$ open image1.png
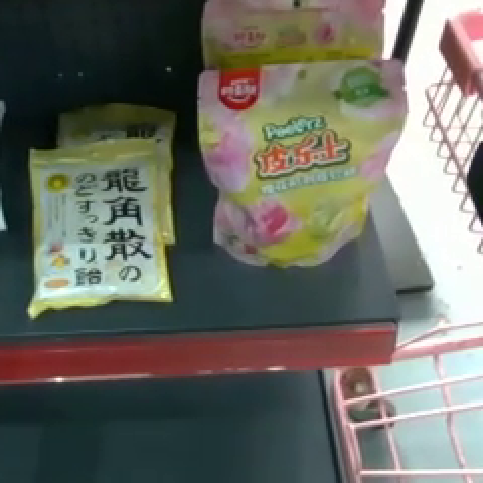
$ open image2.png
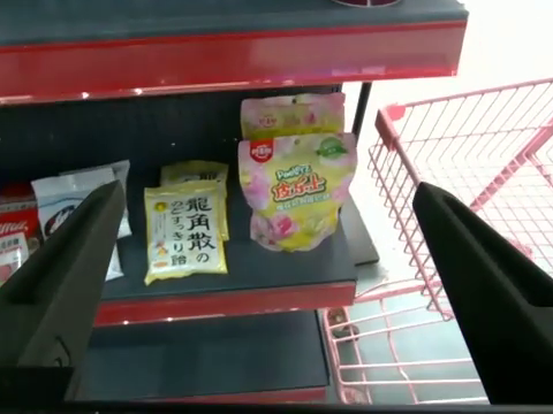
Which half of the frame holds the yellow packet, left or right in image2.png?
left
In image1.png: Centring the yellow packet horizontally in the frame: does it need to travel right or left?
right
